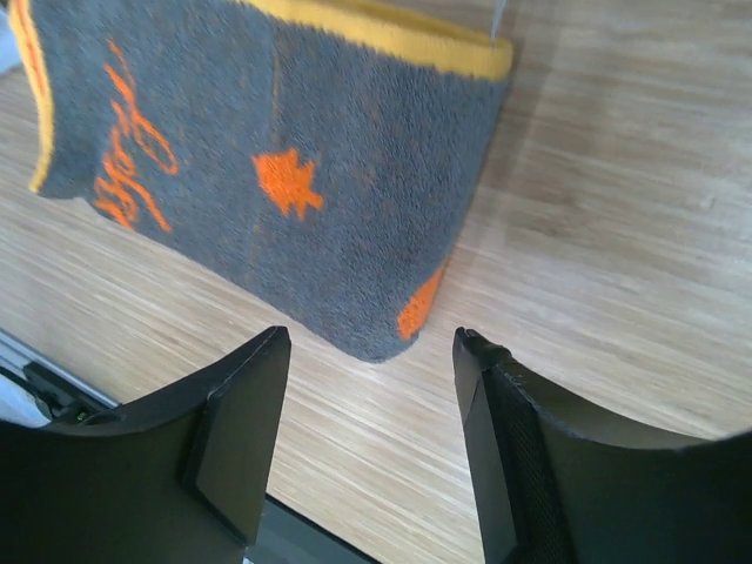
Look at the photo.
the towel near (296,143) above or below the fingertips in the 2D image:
above
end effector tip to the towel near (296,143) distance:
81 mm
